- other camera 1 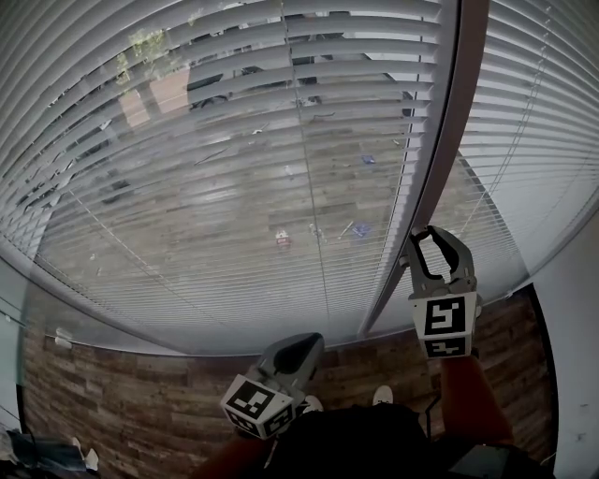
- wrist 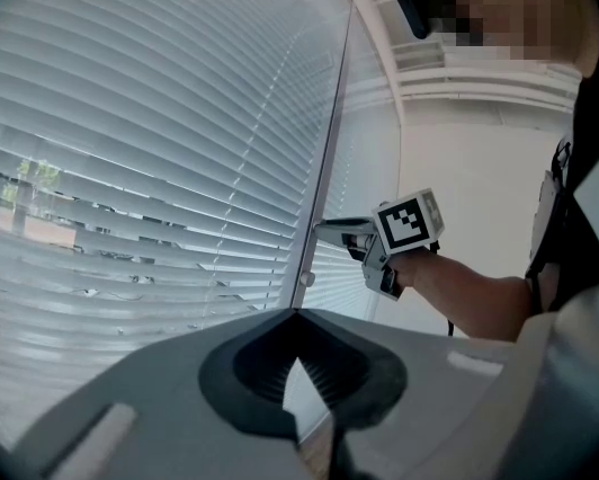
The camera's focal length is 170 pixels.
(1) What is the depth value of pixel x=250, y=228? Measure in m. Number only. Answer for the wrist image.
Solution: 0.255
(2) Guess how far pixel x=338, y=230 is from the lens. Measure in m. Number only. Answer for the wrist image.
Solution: 0.274
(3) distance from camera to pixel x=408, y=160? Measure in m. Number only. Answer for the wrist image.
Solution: 1.311
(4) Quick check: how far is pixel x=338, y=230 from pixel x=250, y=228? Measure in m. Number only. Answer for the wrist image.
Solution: 0.140
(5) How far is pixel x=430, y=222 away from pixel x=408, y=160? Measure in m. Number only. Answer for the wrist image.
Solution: 1.584
